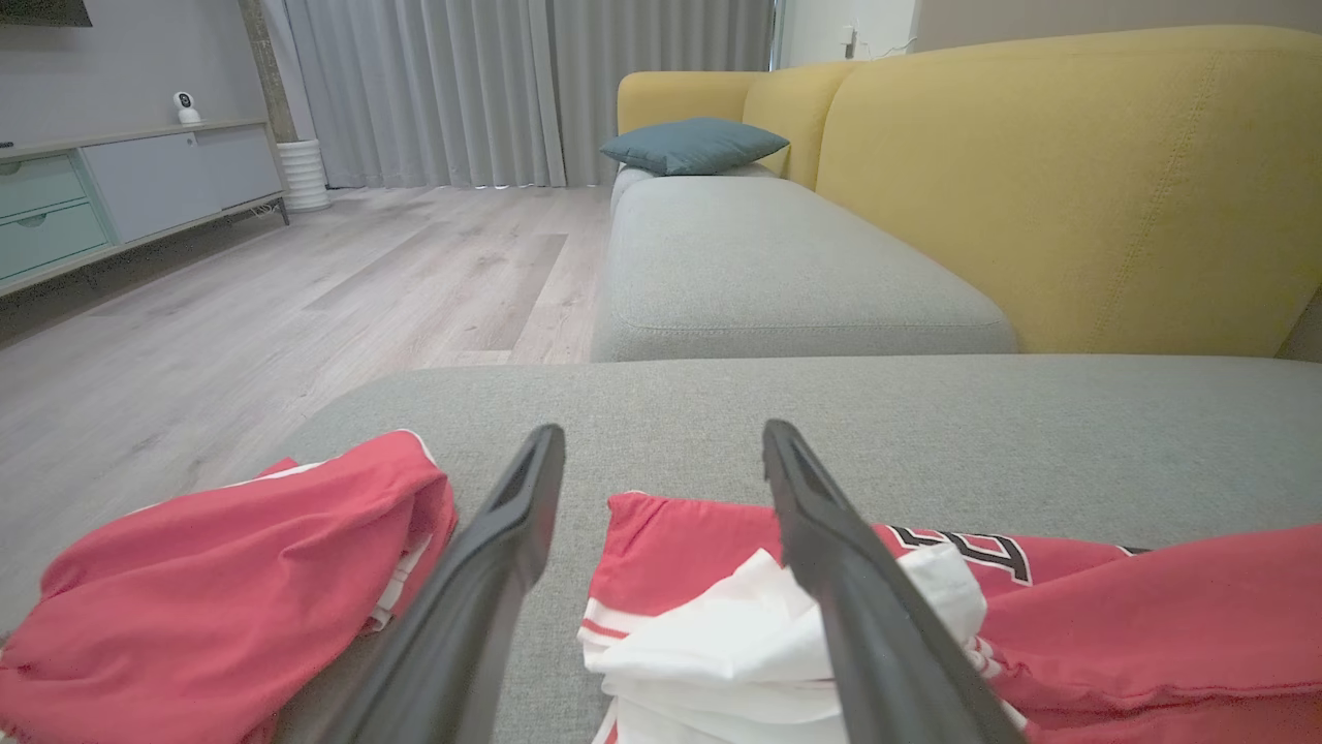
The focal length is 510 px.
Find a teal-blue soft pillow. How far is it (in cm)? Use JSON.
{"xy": [699, 146], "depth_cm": 157.9}
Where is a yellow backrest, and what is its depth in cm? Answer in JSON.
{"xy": [1090, 166], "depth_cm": 58.3}
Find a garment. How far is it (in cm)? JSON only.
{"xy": [218, 592], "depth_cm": 19.0}
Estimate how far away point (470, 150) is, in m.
3.39
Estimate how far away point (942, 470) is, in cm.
30.7
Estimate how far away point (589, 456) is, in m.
0.33
